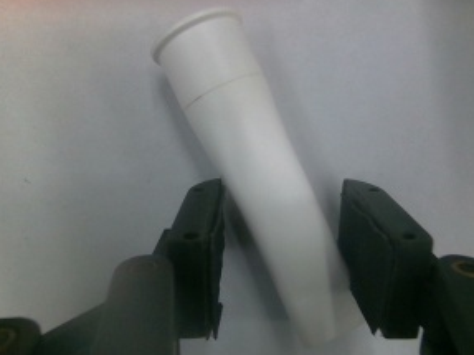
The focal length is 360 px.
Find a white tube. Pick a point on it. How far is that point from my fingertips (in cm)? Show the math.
Where the fingertips would meet: at (278, 207), depth ≈ 11.2 cm
White tube: at (203, 56), depth ≈ 8.7 cm
Ahead = object depth - fingertip depth = 8.7 - 11.2 = -2.5 cm
Right of the fingertips ≈ -2.0 cm
Down from the fingertips ≈ -3.8 cm
Distance = √(ahead² + right² + down²) = √((-2.5)² + (-2.0)² + (-3.8)²) = 5.0 cm
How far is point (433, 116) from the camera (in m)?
0.117
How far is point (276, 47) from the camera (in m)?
0.114
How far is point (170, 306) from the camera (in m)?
0.055
